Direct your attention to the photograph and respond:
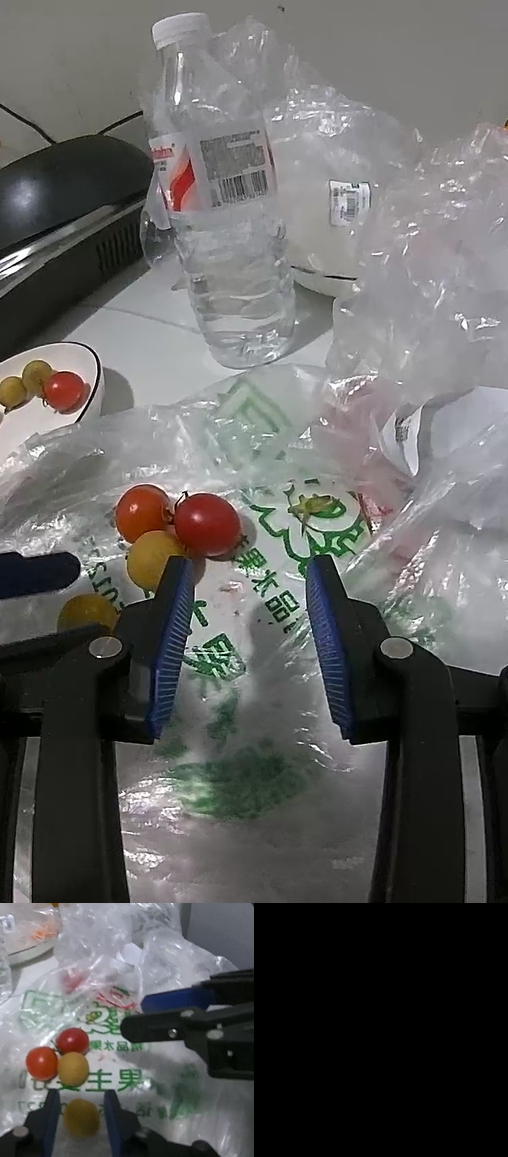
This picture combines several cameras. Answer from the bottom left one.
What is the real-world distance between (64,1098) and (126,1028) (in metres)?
0.07

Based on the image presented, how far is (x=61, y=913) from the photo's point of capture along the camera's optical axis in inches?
7.01

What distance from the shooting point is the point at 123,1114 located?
9.0cm

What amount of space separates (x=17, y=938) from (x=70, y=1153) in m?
0.29

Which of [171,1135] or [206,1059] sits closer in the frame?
[206,1059]

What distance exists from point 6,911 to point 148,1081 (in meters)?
0.32

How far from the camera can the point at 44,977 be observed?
7.02 inches

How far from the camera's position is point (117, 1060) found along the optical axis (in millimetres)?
172

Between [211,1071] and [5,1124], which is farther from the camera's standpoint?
[5,1124]

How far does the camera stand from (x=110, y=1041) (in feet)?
0.61

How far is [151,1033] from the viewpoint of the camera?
11.6cm

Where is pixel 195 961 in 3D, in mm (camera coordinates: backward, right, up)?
(-210, 84, 79)

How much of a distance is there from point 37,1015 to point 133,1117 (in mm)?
139

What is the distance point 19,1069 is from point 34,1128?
0.296 ft

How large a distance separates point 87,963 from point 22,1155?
6.97 inches

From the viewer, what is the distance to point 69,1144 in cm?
11.4

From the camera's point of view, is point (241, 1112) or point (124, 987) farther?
point (124, 987)

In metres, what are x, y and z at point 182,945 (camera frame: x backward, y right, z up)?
(-0.205, 0.067, 0.096)

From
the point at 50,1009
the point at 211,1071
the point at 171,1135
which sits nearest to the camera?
the point at 211,1071

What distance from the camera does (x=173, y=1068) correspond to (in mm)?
171

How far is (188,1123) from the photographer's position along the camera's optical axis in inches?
5.38

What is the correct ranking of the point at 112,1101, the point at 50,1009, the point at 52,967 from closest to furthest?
1. the point at 112,1101
2. the point at 50,1009
3. the point at 52,967

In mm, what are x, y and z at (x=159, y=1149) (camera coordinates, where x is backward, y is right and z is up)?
(-66, 15, -45)
